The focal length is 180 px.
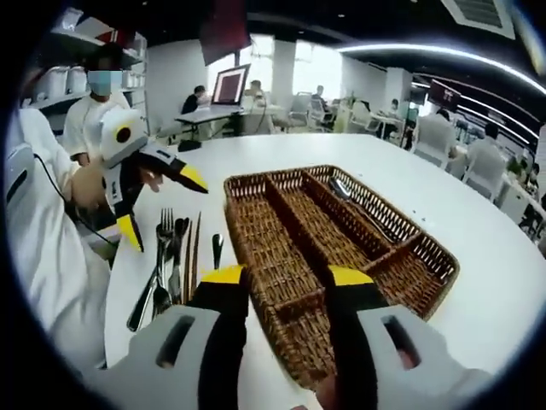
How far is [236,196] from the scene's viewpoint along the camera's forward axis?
0.350 metres

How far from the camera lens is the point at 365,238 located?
0.241m

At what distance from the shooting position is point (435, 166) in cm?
67.9

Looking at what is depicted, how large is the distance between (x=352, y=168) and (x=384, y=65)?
224.25 inches

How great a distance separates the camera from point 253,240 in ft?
0.854

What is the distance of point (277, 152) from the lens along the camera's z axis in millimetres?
628

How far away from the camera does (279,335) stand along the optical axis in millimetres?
108

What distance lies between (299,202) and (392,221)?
0.178m

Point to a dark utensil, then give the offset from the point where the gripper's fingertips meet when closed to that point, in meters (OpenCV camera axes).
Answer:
(341,190), offset (0.109, -0.060, 0.227)

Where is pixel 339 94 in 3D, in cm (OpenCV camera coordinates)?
(154.9, -264.0, 419.4)

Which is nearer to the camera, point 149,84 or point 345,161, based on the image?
point 345,161

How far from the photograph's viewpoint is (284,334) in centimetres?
10.8

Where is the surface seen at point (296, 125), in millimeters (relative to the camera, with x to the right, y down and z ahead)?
(227, -1097, 2811)

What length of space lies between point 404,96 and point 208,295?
5.843 metres

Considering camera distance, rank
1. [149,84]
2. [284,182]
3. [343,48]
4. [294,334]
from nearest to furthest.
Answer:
[294,334], [284,182], [149,84], [343,48]

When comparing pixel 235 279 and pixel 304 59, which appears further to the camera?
pixel 304 59

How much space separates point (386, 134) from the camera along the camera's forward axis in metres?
3.472

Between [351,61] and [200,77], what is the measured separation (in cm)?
395.1
